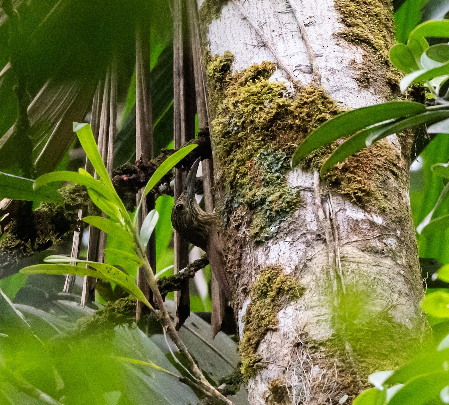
Find out if the moss-covered branch seen at (181, 276) is farther than 47 centimeters from the camera
(a) Yes (b) No
Answer:
(a)
which one closer to camera, pixel (229, 82) or the woodcreeper bird?
(a) pixel (229, 82) (b) the woodcreeper bird
Answer:
(a)
Which is closer to the camera if you compare pixel (304, 266) and pixel (40, 87)?
(a) pixel (304, 266) (b) pixel (40, 87)
Answer:
(a)
Depth reading at pixel (348, 325)?
(a) 39.4 centimeters (b) 18.0 centimeters (c) 58.2 centimeters (d) 26.7 centimeters
Answer:
(c)
Tell me the distance between the moss-covered branch seen at (181, 276) and the woodcreeper bird seen at (201, 229).
(a) 4.4 centimeters (b) 7.9 centimeters (c) 14.1 centimeters (d) 2.5 centimeters
Answer:
(c)
Can you measure pixel (304, 266) to pixel (229, 82)?
(a) 47.6 centimeters (b) 13.1 centimeters (c) 6.9 centimeters (d) 25.0 centimeters
Answer:
(d)
